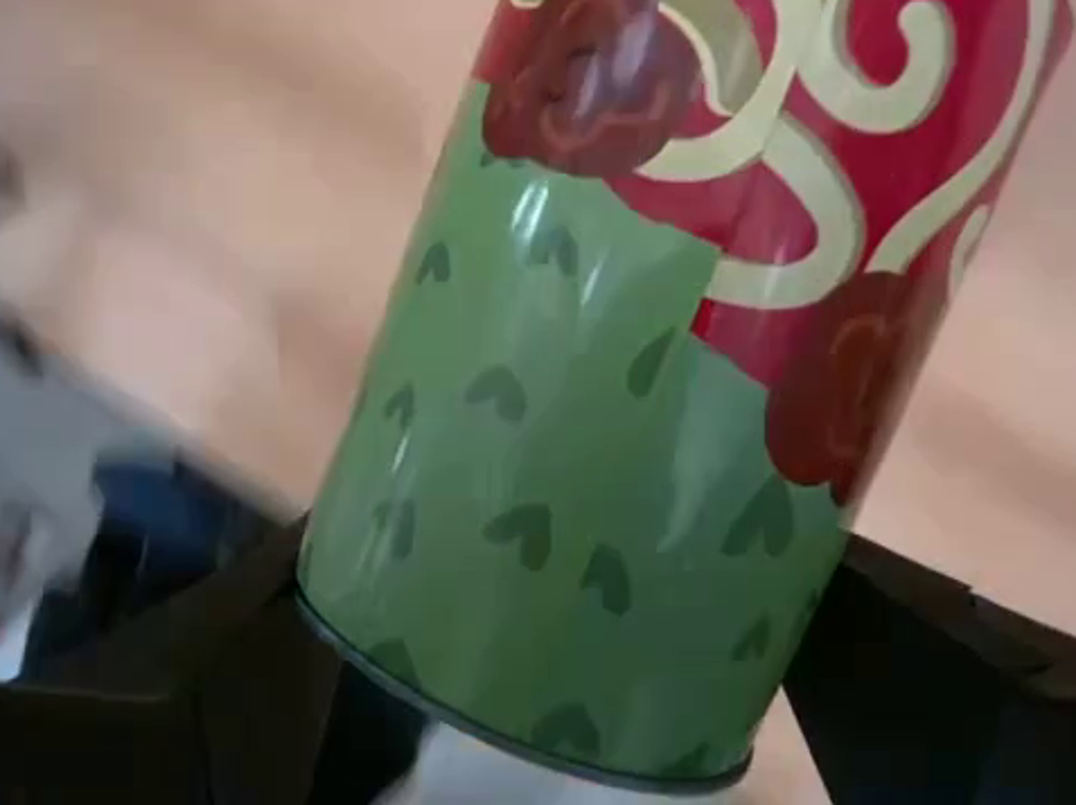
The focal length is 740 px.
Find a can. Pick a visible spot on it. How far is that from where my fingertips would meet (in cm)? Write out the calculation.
Where the fingertips would meet: at (559, 530), depth ≈ 10.9 cm
Can: at (722, 165), depth ≈ 6.4 cm
Forward = object depth - fingertip depth = 6.4 - 10.9 = -4.5 cm
Right of the fingertips ≈ 1.0 cm
Down from the fingertips ≈ -3.9 cm
Straight-line distance = √(forward² + right² + down²) = √((-4.5)² + 1.0² + (-3.9)²) = 6.0 cm
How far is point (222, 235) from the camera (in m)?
0.329
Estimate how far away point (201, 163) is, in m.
0.306
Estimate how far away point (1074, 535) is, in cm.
21.2
